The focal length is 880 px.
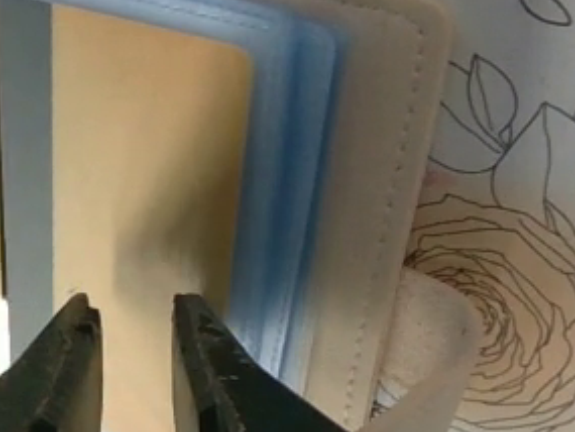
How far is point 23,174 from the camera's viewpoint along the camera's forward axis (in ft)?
0.506

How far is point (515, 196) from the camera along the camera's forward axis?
0.418ft

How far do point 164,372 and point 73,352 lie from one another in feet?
0.167

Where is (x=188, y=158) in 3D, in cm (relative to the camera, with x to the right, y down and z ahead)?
(-1.6, -0.9, 13.8)

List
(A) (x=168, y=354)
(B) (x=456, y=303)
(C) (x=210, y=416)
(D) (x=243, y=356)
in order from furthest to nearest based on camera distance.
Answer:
(A) (x=168, y=354) → (B) (x=456, y=303) → (D) (x=243, y=356) → (C) (x=210, y=416)

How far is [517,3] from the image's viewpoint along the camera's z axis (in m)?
0.117

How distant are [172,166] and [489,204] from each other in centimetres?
4.8

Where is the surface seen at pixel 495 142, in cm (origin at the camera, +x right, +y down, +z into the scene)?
(2.8, -1.0, 12.6)

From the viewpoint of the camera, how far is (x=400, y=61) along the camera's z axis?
0.405 ft

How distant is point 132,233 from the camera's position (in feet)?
0.492

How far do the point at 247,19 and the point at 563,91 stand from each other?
0.140 ft

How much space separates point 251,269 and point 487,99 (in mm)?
45

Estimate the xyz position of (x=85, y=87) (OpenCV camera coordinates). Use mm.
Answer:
(-33, -21, 141)

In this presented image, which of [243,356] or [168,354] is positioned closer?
[243,356]

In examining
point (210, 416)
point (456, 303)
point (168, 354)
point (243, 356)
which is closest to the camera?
point (210, 416)

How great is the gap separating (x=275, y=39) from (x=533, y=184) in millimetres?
40

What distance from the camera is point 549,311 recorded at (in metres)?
0.132

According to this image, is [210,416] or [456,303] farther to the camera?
[456,303]

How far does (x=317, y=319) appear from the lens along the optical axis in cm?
14.3

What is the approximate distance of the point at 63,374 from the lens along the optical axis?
0.341ft

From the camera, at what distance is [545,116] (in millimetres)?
121

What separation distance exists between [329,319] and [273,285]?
10 millimetres
